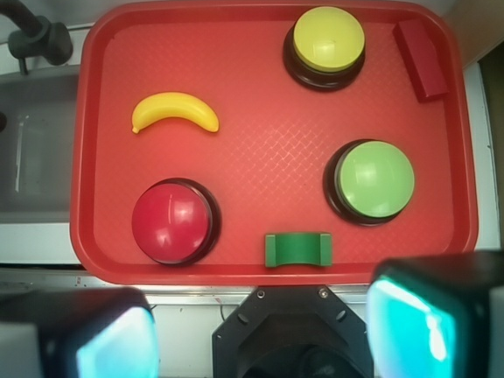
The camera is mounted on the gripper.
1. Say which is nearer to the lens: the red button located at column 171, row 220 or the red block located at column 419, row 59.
the red button
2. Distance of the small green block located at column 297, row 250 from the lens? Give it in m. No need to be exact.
0.27 m
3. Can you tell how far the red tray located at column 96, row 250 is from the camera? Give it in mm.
281 mm
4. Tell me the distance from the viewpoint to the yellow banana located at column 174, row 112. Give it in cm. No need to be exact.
28 cm
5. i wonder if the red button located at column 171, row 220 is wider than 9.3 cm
no
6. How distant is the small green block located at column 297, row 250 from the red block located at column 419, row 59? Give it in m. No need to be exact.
0.24 m
